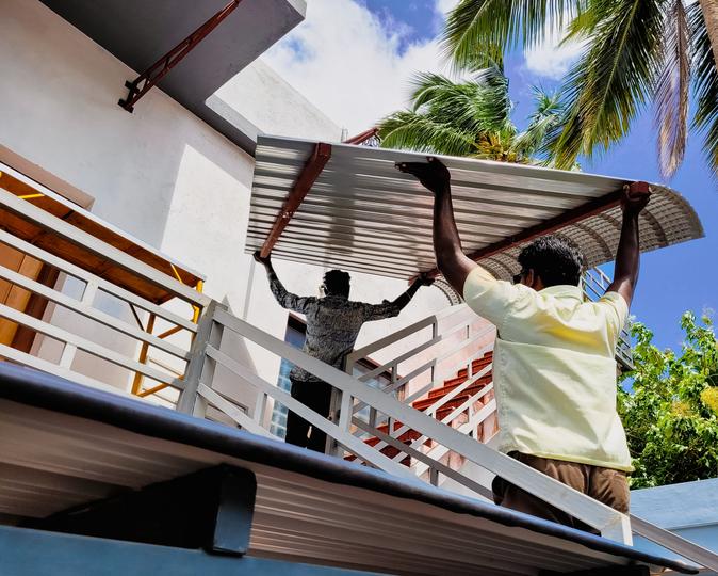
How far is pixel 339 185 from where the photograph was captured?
4141 millimetres

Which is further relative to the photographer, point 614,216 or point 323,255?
point 323,255

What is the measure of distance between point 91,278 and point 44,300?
237 centimetres

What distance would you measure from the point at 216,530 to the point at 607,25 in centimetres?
923

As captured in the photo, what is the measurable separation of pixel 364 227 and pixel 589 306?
2319mm

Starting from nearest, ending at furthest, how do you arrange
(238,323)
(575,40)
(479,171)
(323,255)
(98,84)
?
1. (479,171)
2. (238,323)
3. (323,255)
4. (98,84)
5. (575,40)

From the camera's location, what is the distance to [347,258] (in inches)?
227

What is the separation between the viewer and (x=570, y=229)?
453 centimetres

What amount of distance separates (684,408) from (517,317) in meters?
16.5

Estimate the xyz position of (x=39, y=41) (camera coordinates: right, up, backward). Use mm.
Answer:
(-3081, 2382, -6277)

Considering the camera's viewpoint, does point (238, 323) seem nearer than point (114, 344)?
Yes

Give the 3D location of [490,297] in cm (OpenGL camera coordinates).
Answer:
(57, -4, -280)

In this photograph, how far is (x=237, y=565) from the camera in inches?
56.4

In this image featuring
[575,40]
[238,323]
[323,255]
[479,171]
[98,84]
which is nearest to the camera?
[479,171]

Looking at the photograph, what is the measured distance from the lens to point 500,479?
110 inches

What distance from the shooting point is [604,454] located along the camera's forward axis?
264 cm

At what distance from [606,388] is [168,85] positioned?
6224 mm

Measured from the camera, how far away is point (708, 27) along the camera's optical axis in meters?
7.04

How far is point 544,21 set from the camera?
8.51 meters

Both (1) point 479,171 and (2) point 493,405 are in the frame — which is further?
(2) point 493,405

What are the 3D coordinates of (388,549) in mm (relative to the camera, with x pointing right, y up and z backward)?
(105, -939, -2334)

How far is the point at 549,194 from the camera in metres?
3.95

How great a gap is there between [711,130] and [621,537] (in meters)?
7.97
